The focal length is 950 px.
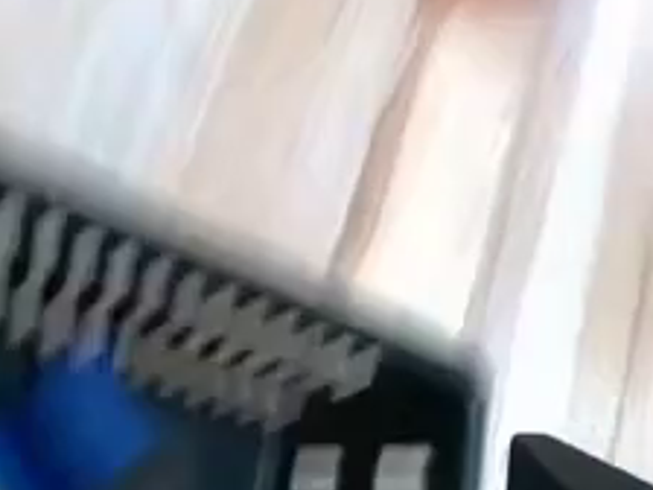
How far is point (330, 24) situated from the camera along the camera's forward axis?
0.270 metres

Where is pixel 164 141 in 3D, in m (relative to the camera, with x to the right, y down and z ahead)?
(-0.039, -0.025, 0.227)

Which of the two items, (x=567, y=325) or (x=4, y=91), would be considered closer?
(x=4, y=91)

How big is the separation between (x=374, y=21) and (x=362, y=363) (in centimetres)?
12.8

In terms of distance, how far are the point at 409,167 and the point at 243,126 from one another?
0.186 ft

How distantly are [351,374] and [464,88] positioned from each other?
0.134m

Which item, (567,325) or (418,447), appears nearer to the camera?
(418,447)

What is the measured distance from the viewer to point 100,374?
180mm

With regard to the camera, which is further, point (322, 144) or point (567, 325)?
point (567, 325)

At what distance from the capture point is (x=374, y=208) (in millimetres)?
264

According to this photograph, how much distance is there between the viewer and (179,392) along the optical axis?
201 mm

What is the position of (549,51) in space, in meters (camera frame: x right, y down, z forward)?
(0.075, -0.065, 0.331)

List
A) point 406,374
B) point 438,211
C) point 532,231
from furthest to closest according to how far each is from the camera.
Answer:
point 532,231
point 438,211
point 406,374

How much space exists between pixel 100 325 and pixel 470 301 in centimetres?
13.1

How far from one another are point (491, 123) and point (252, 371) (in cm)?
14.2

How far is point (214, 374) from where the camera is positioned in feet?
0.642

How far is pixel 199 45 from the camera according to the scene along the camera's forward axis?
24.0 centimetres

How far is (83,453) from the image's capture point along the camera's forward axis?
0.171m

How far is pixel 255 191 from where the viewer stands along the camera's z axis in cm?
24.1

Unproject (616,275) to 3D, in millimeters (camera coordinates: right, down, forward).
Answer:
(97, 11, 326)

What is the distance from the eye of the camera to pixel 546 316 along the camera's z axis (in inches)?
11.79

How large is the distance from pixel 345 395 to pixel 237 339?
0.029 meters

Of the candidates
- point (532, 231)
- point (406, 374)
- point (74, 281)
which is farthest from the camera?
point (532, 231)
